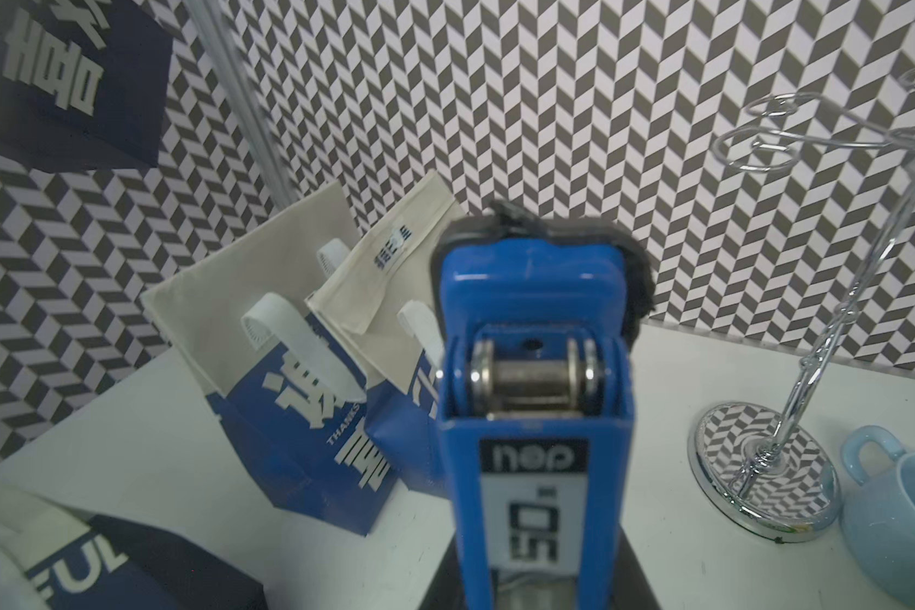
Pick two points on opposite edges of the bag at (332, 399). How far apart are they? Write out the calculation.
True size ≈ 26.5 cm
Opposite edges: (238, 239), (388, 495)
Size in the image = sqrt((388 - 238)^2 + (495 - 239)^2) = 297 px
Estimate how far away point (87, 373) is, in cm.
53.1
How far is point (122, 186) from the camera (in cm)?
52.3
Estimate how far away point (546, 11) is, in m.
0.419
